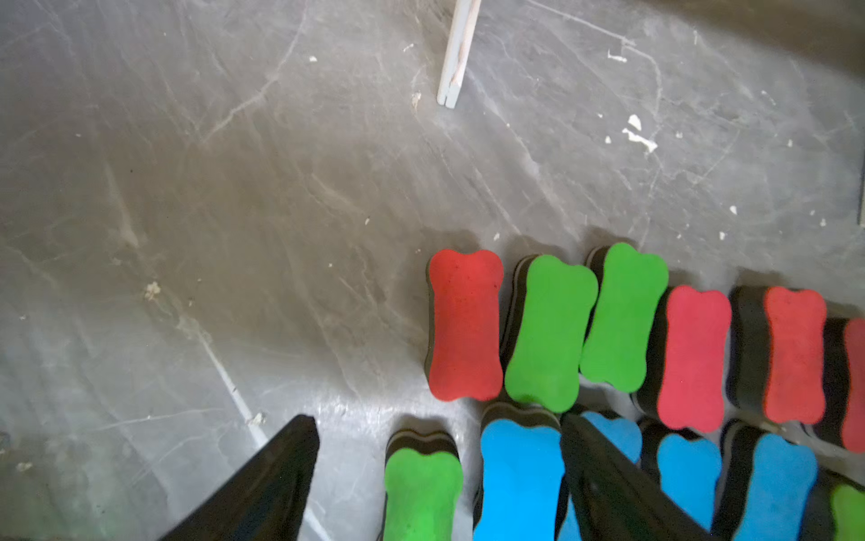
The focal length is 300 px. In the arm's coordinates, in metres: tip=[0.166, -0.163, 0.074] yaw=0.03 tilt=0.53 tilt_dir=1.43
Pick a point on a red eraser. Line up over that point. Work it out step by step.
Red eraser: pixel (464, 365)
Going straight down, the gripper lands at: (421, 371)
Error right in the picture ≈ 0.021 m
Error up in the picture ≈ 0.004 m
Picture right, in the arm's axes = (cos(yaw), sin(yaw)) = (cos(0.03), sin(0.03)) = (1.000, 0.030)
Picture up, in the arm's axes = (-sin(yaw), cos(yaw)) = (-0.030, 1.000)
Move = error right · picture right + error up · picture up = 0.021 · (1.000, 0.030) + 0.004 · (-0.030, 1.000) = (0.021, 0.005) m
Target = tip + move = (0.166, -0.163) + (0.021, 0.005) = (0.187, -0.158) m
Length of the move = √(0.021² + 0.005²) = 0.022 m
Lined up before the move (within 0.02 m)? 0.022 ≥ 0.02, so no
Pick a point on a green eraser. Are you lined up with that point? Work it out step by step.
Green eraser: pixel (554, 297)
Going straight down, the gripper lands at: (421, 371)
Error right in the picture ≈ 0.069 m
Error up in the picture ≈ 0.036 m
Picture right, in the arm's axes = (cos(yaw), sin(yaw)) = (cos(0.03), sin(0.03)) = (1.000, 0.030)
Picture up, in the arm's axes = (-sin(yaw), cos(yaw)) = (-0.030, 1.000)
Move = error right · picture right + error up · picture up = 0.069 · (1.000, 0.030) + 0.036 · (-0.030, 1.000) = (0.068, 0.038) m
Target = tip + move = (0.166, -0.163) + (0.068, 0.038) = (0.234, -0.125) m
Length of the move = √(0.068² + 0.038²) = 0.078 m
Lined up (within 0.02 m)? 0.078 ≥ 0.02, so no
